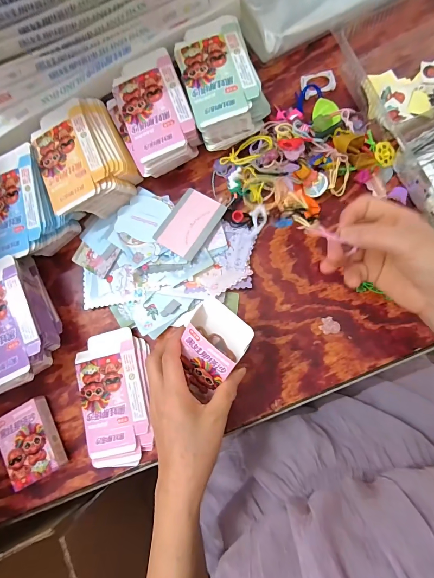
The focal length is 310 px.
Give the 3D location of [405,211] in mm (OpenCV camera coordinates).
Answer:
(172, -71, 284)

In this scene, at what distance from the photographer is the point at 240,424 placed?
15.26 inches

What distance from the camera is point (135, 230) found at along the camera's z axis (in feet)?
1.383

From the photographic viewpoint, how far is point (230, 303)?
0.403 meters

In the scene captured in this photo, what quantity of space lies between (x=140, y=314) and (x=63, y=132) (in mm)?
263

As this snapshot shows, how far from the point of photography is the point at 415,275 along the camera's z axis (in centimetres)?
27.0

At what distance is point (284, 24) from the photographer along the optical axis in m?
0.418

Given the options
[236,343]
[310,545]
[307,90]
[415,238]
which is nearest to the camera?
[310,545]

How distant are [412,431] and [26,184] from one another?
1.808 ft

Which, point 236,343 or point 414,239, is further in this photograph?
point 236,343

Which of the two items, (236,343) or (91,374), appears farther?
(91,374)

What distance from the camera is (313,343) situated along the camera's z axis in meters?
0.384

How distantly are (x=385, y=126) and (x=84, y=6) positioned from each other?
386mm

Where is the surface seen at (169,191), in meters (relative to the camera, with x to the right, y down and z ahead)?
(-0.067, -0.137, 0.438)

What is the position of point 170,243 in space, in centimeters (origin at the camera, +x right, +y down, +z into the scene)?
(-6.1, -6.1, 41.2)

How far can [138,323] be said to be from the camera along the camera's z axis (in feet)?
1.340

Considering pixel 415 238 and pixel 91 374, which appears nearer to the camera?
pixel 415 238

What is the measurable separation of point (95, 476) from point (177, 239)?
0.320 metres

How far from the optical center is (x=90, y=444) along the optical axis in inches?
15.53

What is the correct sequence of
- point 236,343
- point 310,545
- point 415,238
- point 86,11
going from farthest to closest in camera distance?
point 86,11
point 236,343
point 415,238
point 310,545

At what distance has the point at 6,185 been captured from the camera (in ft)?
1.356

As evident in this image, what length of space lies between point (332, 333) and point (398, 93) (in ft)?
1.055

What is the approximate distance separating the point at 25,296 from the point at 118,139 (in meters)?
0.239
